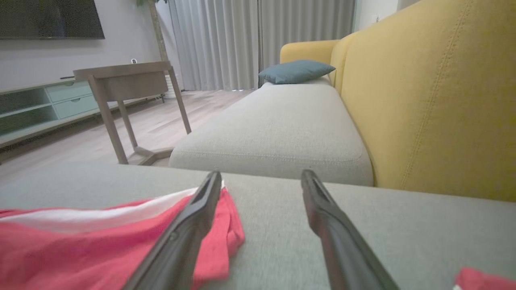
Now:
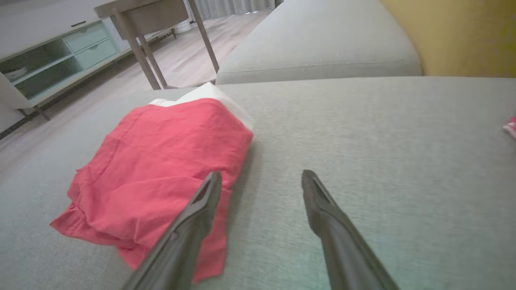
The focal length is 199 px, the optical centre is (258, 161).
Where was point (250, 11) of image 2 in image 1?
[237, 89]
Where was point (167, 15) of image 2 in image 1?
[145, 87]
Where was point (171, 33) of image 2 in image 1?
[161, 97]
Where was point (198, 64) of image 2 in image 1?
[177, 129]
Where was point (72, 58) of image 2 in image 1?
[49, 107]
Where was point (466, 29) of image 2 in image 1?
[407, 141]
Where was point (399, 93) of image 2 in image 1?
hidden
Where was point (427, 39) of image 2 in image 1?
[375, 142]
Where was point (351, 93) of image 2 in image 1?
[281, 210]
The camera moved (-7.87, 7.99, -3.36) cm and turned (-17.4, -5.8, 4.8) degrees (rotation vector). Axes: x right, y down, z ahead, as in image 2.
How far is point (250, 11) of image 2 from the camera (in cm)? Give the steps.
Match in image 1: (237, 89)
Lens distortion: small
With the camera's turn undone = (237, 89) rotated by (17.4, 5.8, -4.8) degrees = (246, 12)
Disparity in x = 246 − 250 = -4 px, too small to triangulate
Depth ≈ 320.5 cm
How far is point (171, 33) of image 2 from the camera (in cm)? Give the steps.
Match in image 1: (161, 97)
Lens distortion: small
With the camera's turn undone = (161, 97) rotated by (17.4, 5.8, -4.8) degrees = (164, 35)
Disparity in x = 164 − 171 = -7 px, too small to triangulate
Depth ≈ 291.4 cm
